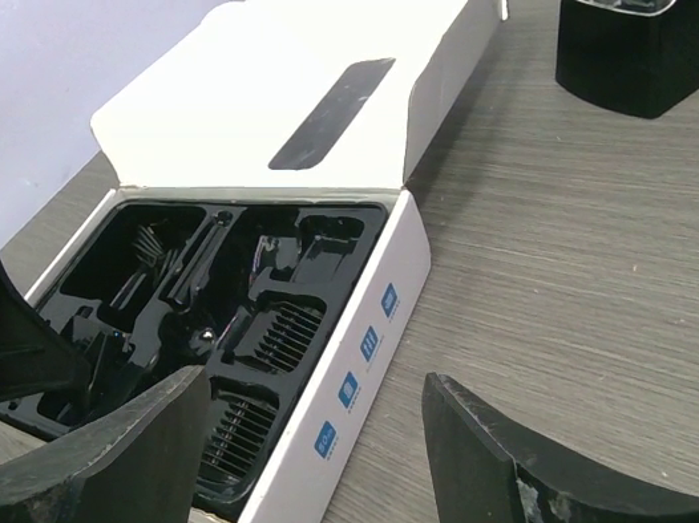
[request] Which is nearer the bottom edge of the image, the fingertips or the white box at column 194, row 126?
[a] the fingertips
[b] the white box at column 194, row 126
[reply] [a] the fingertips
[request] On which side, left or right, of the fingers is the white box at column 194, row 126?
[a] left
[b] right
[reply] [a] left
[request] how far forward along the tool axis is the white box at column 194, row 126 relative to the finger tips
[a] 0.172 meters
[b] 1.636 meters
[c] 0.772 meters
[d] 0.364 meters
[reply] [d] 0.364 meters
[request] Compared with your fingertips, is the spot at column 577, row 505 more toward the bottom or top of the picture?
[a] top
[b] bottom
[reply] [b] bottom
